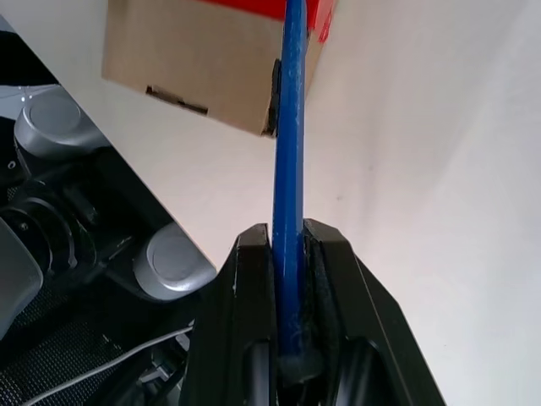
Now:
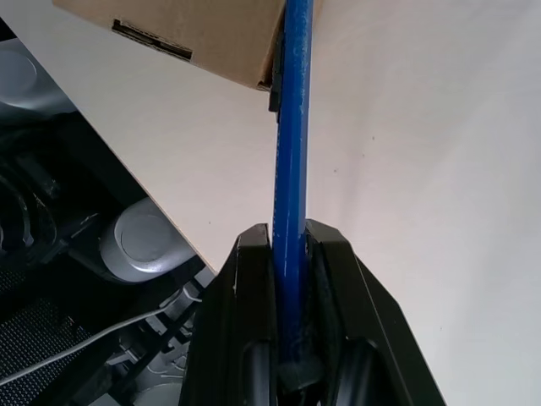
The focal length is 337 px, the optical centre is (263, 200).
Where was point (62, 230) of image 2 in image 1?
[101, 252]
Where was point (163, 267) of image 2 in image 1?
[191, 286]
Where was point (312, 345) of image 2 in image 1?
on the gripper
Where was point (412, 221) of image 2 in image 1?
[417, 238]
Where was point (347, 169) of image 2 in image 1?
[353, 192]
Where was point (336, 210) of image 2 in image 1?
[346, 229]
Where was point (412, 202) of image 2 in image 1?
[416, 221]
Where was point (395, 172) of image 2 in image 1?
[398, 193]
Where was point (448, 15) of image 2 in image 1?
[436, 52]
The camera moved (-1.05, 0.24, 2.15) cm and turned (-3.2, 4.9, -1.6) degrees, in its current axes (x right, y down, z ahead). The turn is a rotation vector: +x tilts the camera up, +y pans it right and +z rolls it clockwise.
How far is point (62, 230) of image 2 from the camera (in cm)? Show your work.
Match in image 1: (101, 252)
Lens distortion: small
With the camera's turn undone = (101, 252) rotated by (3.2, -4.9, 1.6) degrees = (64, 230)
Disparity in x = 64 - 62 = 2 px, too small to triangulate
Estimated depth ≈ 30.5 cm
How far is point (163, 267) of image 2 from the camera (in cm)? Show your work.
Match in image 1: (191, 286)
Lens distortion: small
With the camera's turn undone = (191, 286) rotated by (3.2, -4.9, 1.6) degrees = (159, 265)
Disparity in x = 159 - 163 = -4 px, too small to triangulate
Estimated depth ≈ 34.0 cm
